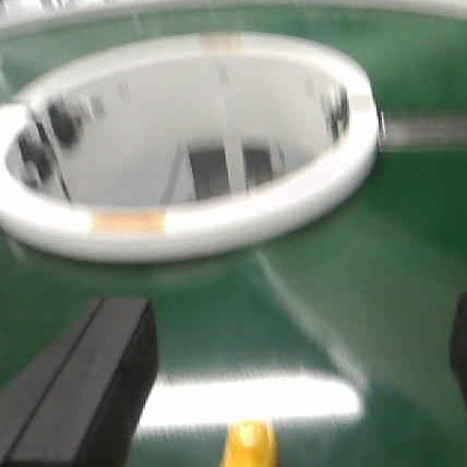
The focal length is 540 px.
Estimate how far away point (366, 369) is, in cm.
47.6
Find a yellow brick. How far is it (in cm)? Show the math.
Location: (249, 447)
Endpoints: (225, 443), (276, 443)
Apparent size = 276 - 225 = 51 px
True size ≈ 3.6 cm
Depth = focal length * true size / apparent size = 540 * 3.6 / 51 = 38.1 cm
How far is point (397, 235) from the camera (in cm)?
62.4
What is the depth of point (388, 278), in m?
0.567
